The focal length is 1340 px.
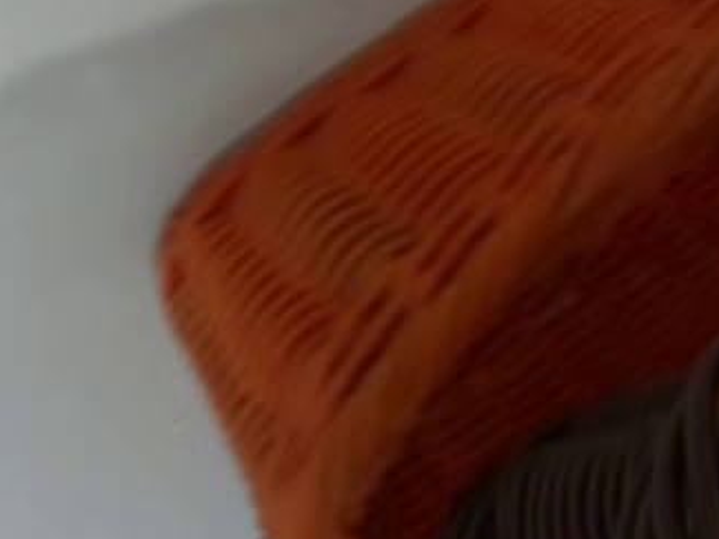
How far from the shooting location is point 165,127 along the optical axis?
10.73 inches

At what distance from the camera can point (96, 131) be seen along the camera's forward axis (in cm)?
26.2

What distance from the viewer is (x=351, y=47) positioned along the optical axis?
0.290 meters

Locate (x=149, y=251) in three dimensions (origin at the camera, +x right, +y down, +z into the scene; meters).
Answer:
(-0.046, -0.004, 0.291)

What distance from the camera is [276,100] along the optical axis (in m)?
0.285

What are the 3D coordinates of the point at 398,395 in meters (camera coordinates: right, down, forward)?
(0.006, 0.021, 0.221)

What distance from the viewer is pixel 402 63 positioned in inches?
10.95

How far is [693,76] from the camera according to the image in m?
0.234

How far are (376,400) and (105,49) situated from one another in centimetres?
8.7

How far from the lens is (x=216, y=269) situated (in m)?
0.263

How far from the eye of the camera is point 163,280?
290mm

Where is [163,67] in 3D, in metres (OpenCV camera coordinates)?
(-0.038, -0.040, 0.263)

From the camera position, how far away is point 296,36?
10.95 inches

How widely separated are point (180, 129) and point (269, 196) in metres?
0.025

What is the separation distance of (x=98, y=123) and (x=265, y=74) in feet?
0.125
